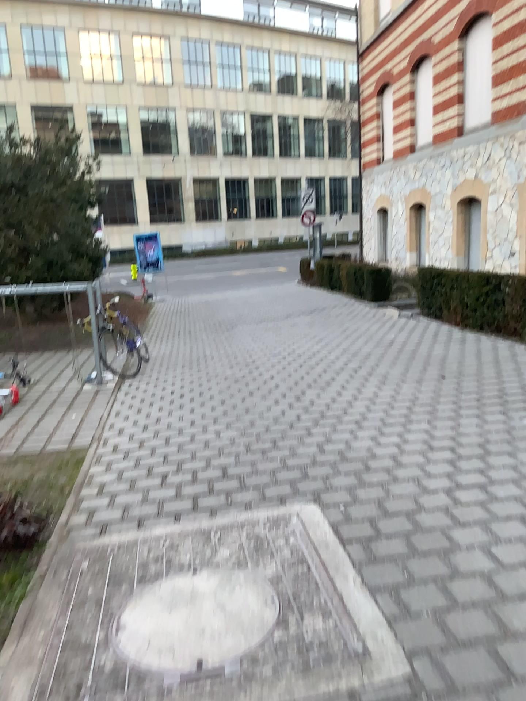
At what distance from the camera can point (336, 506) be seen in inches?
124

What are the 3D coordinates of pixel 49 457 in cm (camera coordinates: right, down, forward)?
(-153, 82, 419)

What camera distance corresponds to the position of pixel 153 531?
10.0 ft

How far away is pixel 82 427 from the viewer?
4.87 metres

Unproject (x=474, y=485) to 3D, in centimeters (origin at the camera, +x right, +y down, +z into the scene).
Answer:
(119, 80, 326)

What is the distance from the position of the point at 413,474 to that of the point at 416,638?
4.87 feet

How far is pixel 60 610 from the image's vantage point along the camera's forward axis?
7.91ft

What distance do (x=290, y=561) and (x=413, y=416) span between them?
7.06 ft

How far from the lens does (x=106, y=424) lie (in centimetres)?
495

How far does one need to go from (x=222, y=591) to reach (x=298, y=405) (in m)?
2.63

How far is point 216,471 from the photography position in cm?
380

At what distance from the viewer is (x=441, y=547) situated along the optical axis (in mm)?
2654

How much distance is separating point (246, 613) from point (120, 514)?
1.25 m

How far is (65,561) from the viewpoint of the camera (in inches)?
111

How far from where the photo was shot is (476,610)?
220 centimetres

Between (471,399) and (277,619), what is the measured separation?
3011mm

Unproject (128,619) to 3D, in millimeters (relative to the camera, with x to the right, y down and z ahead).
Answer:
(-530, 1101, 2320)
